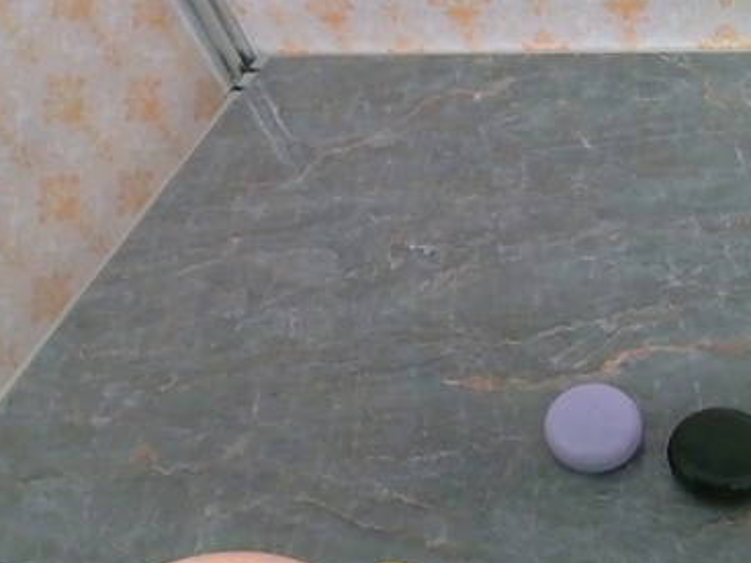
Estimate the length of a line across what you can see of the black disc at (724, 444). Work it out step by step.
True size ≈ 4.6 cm
Edge pixels: (724, 408), (724, 500)
Size in the image = 500 - 408 = 92 px
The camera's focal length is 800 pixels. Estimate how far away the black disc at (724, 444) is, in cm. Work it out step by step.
Depth = focal length × true size / size in the image = 800 × 4.6 / 92 = 40.0 cm
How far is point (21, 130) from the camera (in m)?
0.723
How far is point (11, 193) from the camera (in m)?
0.727
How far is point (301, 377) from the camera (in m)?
0.544
